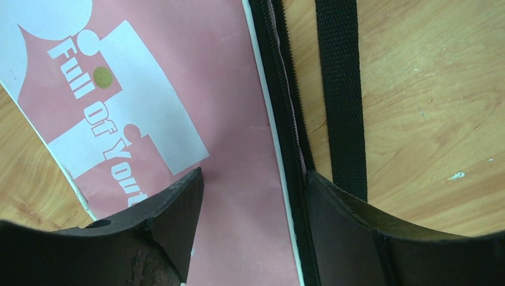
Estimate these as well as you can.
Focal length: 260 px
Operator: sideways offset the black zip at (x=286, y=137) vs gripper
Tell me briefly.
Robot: Best guess: 17 millimeters right.
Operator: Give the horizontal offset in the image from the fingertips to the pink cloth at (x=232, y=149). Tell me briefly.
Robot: 13 millimeters left, approximately.
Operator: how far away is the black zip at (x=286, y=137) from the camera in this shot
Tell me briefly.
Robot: Approximately 140 millimeters.
